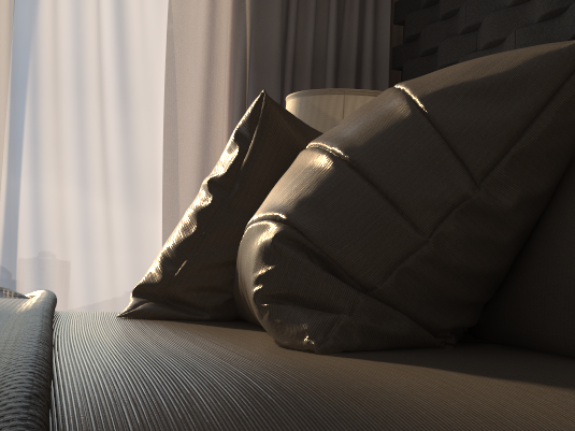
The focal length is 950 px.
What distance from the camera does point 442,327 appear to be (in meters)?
1.18

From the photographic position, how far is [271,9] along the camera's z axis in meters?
3.97

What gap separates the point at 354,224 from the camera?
114 cm

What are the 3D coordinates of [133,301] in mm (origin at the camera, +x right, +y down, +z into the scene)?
(-262, 147, 1650)

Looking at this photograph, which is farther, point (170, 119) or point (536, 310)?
point (170, 119)

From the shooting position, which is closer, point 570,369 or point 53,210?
point 570,369

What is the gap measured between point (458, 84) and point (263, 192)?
0.47 meters

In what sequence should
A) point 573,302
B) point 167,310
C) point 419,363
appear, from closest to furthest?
point 419,363 < point 573,302 < point 167,310

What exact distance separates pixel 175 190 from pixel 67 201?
0.42 meters

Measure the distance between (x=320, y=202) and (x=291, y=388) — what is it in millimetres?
430

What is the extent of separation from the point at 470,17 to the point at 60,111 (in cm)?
160

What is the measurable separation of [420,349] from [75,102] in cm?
281

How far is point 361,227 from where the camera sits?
1138 mm

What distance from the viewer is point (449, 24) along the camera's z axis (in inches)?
139

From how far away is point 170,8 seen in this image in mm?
3852

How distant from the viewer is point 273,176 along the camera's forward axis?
153cm

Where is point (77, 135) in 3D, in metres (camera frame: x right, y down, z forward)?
(-0.80, -0.31, 3.73)

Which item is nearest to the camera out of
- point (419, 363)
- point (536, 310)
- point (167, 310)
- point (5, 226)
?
point (419, 363)

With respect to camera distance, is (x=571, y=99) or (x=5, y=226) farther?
(x=5, y=226)

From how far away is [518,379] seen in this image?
852 mm

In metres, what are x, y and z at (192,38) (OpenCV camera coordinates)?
(-0.38, -0.72, 3.86)

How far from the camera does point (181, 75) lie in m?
3.84

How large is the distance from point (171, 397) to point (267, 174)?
2.75 feet
